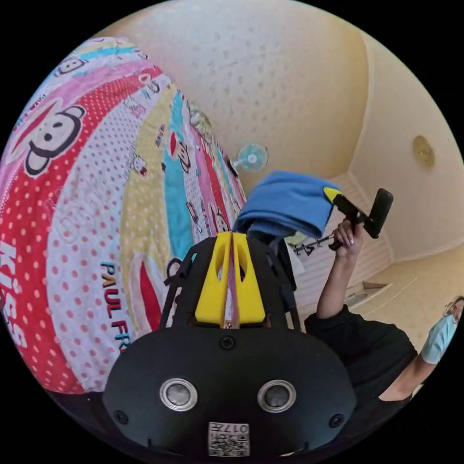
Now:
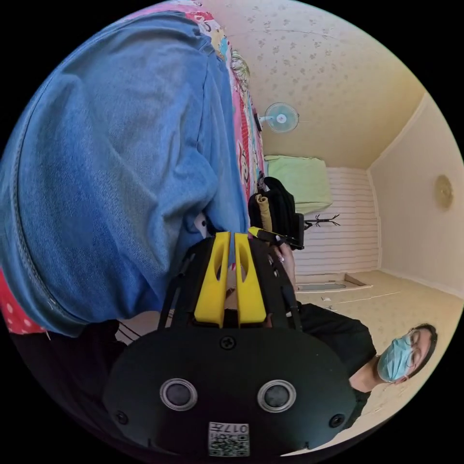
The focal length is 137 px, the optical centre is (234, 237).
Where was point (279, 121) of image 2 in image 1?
[251, 161]
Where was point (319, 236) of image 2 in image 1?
[325, 255]
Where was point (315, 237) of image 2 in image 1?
[322, 258]
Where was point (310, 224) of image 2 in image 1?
[312, 248]
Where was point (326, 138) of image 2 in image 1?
[299, 161]
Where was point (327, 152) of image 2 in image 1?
[305, 173]
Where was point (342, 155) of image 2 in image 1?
[321, 170]
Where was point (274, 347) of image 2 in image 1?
on the gripper
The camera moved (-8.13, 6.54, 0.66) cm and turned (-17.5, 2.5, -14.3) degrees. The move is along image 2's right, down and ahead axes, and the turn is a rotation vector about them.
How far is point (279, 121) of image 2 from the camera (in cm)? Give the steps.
Same point in image 1: (251, 161)
Lens distortion: too large to triangulate
Depth by eye ~ 100.6 cm
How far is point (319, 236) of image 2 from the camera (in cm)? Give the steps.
Same point in image 1: (325, 255)
Lens distortion: too large to triangulate
Depth by eye ~ 217.2 cm
